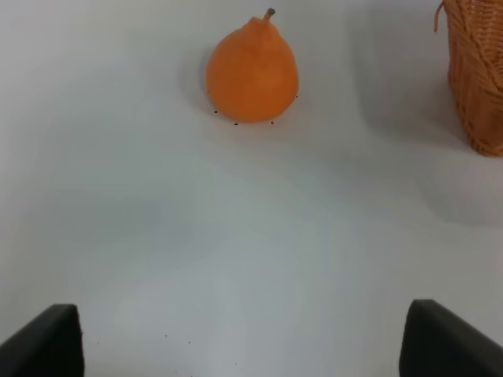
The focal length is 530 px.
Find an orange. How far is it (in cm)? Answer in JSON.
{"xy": [252, 70], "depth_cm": 44.0}
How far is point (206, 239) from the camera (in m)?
0.423
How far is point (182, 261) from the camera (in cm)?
41.2
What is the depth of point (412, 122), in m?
0.496
